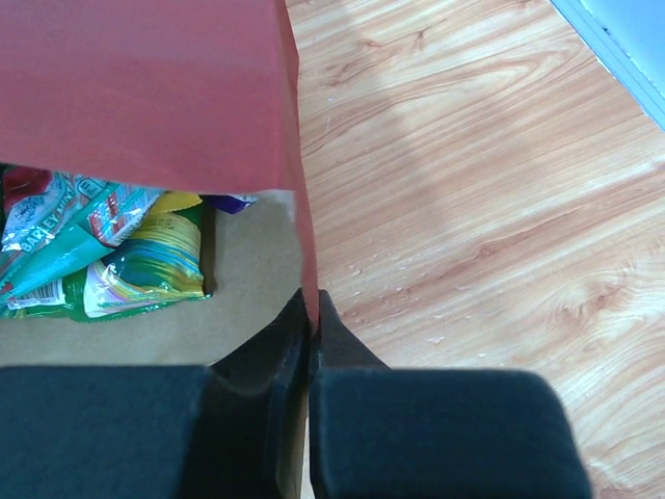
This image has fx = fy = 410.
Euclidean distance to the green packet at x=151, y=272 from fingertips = 13.0 centimetres
